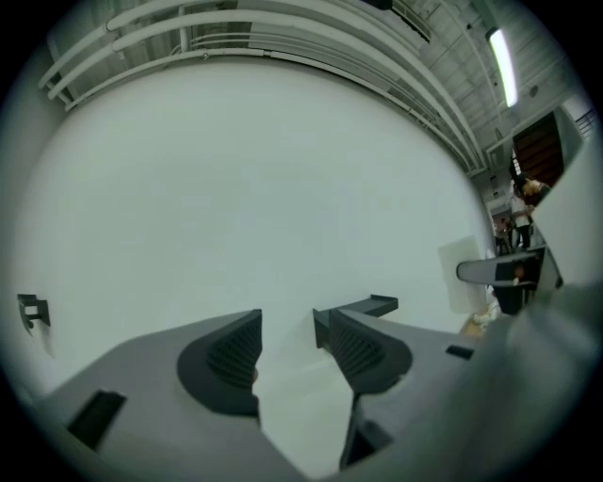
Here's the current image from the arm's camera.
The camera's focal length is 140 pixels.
How much farther off is the surface at 406,285 than the surface at 274,168? Answer: Roughly 2.5 inches
Say the depth of the surface at 325,201. Answer: Roughly 13.9 inches
The surface at 325,299 is how far from the camera? Answer: Roughly 12.0 inches
